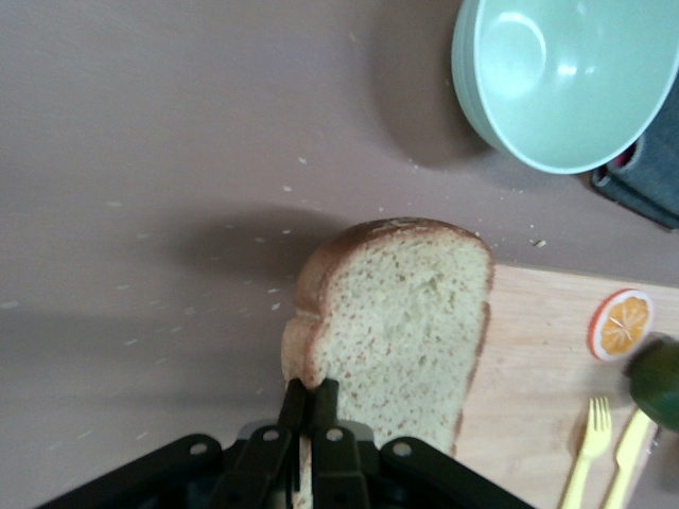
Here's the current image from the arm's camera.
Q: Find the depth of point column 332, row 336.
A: The depth is 151 mm.
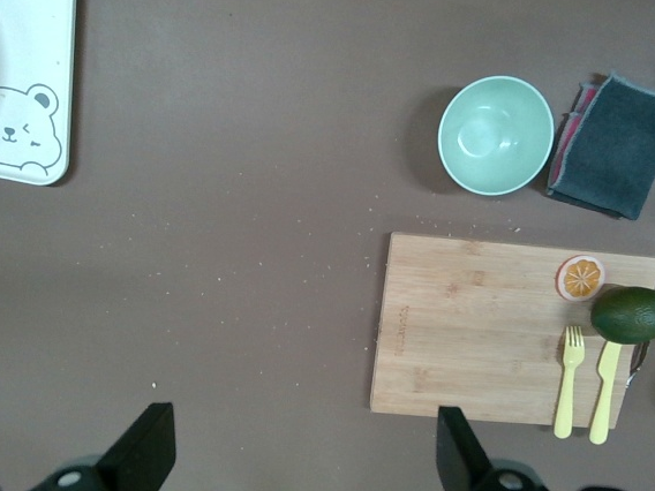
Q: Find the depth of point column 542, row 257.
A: The depth is 521 mm.
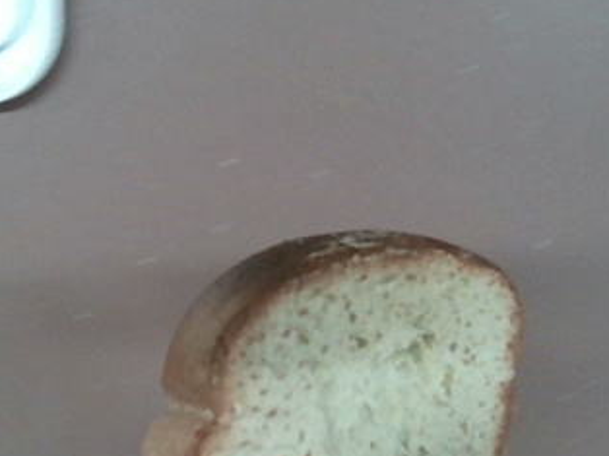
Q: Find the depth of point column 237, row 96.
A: The depth is 336 mm.
